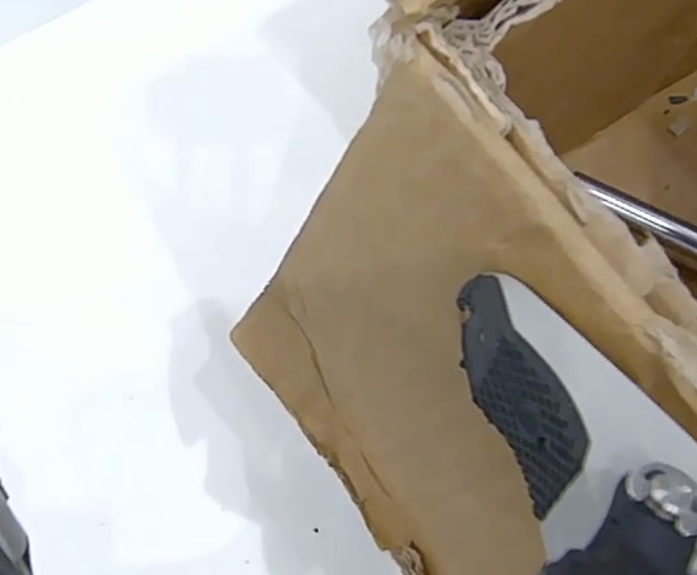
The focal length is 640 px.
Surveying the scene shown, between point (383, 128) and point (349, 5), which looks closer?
point (383, 128)

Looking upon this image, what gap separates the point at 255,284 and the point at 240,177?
1.98 inches

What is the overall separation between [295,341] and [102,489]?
4.13 inches

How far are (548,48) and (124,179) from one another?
192 mm

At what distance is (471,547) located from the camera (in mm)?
187

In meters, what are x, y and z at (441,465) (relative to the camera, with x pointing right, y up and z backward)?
(0.025, -0.048, -0.181)

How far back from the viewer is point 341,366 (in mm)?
199

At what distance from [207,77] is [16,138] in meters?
0.098

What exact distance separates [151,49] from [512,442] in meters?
0.262

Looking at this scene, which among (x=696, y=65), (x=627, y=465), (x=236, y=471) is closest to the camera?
(x=627, y=465)

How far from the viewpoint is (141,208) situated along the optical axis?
27.5 centimetres

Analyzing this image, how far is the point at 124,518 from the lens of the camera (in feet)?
0.796

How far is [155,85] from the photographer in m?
0.291

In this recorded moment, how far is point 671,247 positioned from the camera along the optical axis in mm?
264

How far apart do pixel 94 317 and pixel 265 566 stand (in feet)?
0.397

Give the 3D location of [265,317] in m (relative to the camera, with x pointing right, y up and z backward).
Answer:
(-0.029, -0.011, -0.224)

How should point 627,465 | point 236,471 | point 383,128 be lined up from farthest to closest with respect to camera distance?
point 236,471 → point 383,128 → point 627,465

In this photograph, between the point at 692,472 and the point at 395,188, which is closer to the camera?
the point at 692,472

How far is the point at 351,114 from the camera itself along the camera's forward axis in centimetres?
29.0

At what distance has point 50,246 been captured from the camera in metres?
0.269

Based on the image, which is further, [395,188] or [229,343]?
[229,343]

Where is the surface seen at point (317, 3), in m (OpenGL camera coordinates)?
(-0.014, 0.140, -0.304)

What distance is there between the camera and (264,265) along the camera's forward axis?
0.271 meters
